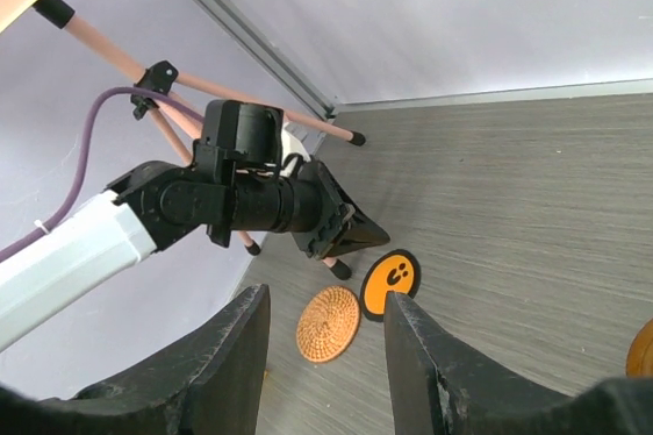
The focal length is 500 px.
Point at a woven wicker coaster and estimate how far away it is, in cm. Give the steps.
Location: (331, 315)
Edges: (305, 357), (351, 292)
Size in pixels = √((351 − 305)² + (357 − 292)²) = 80 px
Real size ≈ 9.8 cm
Distance = focal length × real size / size in pixels = 500 × 9.8 / 80 = 61.2 cm
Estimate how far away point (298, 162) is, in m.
0.549
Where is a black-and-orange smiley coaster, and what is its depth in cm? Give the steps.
Location: (396, 272)
Edges: (362, 305), (417, 261)
Size in pixels = √((417 − 362)² + (305 − 261)²) = 70 px
Real size ≈ 8.4 cm
Distance = focal length × real size / size in pixels = 500 × 8.4 / 70 = 60.0 cm
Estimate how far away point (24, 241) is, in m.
0.398
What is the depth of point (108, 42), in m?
0.493
